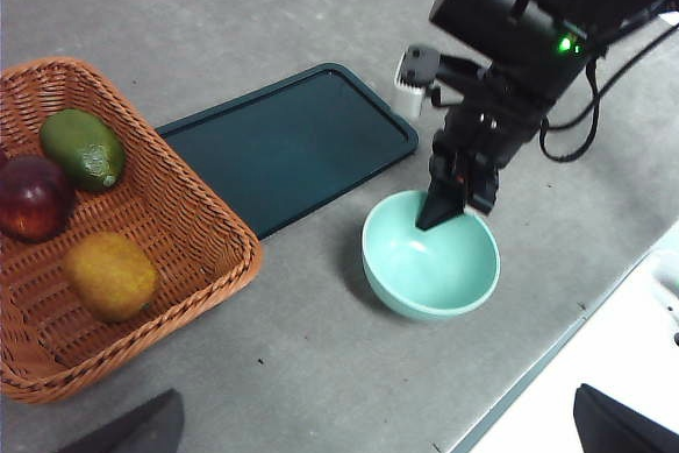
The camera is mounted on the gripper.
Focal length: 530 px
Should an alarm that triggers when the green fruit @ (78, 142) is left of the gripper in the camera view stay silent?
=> no
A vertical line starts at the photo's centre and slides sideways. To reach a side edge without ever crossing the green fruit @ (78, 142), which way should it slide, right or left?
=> right
